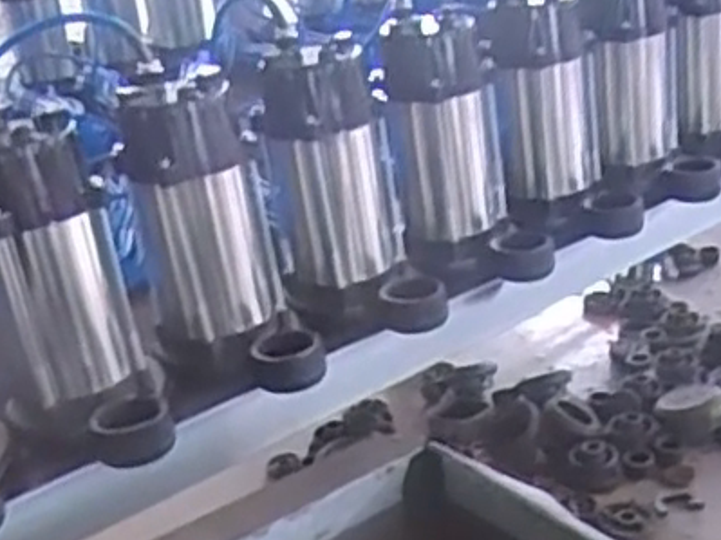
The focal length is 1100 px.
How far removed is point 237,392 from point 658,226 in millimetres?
506

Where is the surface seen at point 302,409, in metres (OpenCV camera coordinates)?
(-0.047, 0.113, 0.898)

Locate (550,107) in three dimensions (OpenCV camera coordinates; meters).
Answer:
(0.184, -0.157, 1.062)

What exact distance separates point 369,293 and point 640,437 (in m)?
1.221

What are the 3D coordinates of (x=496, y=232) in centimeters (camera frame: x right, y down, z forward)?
(12.5, -3.5, 101.1)

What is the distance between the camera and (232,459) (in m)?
0.880

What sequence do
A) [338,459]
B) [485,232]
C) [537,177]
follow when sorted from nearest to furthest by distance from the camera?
1. [338,459]
2. [485,232]
3. [537,177]

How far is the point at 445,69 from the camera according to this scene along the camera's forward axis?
1010 mm

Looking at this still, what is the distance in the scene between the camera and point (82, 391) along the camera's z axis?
2.722 ft

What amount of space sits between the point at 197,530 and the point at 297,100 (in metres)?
0.361

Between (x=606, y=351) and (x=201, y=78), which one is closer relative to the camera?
(x=201, y=78)

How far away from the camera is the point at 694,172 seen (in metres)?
1.104

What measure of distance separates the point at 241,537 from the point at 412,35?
48.4 cm

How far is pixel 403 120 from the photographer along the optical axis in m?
0.990

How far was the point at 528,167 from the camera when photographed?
1139 millimetres

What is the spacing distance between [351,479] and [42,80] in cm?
126.3

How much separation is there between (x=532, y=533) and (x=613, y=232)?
0.410m

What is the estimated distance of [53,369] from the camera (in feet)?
2.701

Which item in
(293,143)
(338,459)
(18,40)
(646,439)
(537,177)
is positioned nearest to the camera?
(338,459)

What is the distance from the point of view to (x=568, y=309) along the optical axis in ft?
8.204

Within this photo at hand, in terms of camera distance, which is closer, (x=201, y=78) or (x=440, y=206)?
(x=201, y=78)

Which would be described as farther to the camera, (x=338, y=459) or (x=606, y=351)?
(x=606, y=351)

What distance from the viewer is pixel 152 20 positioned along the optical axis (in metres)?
1.921
